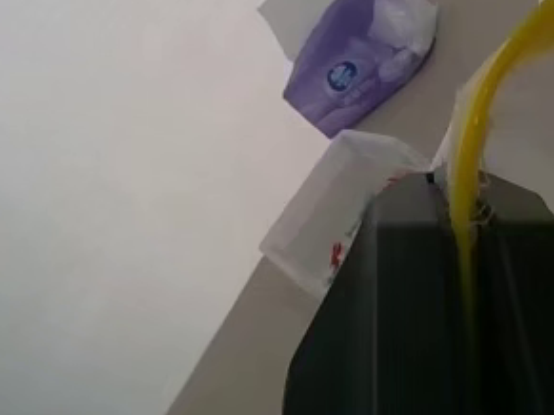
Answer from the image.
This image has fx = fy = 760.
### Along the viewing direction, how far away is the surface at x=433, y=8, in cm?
64.2

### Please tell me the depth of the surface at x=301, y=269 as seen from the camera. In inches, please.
20.2

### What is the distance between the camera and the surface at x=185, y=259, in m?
0.868

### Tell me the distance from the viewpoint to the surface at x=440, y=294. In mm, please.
67

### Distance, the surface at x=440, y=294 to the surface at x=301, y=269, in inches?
17.6

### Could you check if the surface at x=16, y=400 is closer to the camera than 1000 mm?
yes

